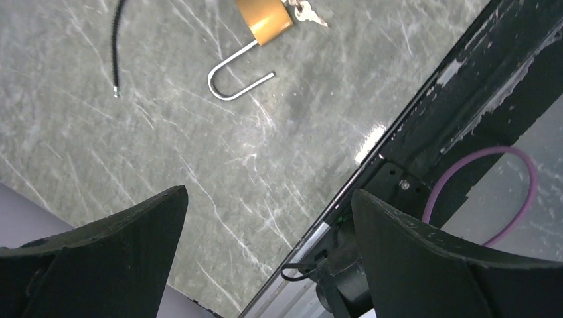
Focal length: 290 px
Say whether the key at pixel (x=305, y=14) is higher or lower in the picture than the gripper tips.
The key at pixel (x=305, y=14) is higher in the picture.

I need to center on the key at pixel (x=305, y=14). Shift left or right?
Pretty sure it's right.

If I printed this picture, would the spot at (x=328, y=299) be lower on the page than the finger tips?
Yes.

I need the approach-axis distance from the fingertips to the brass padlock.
24 cm ahead.

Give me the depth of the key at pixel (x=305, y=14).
32 cm from the camera.

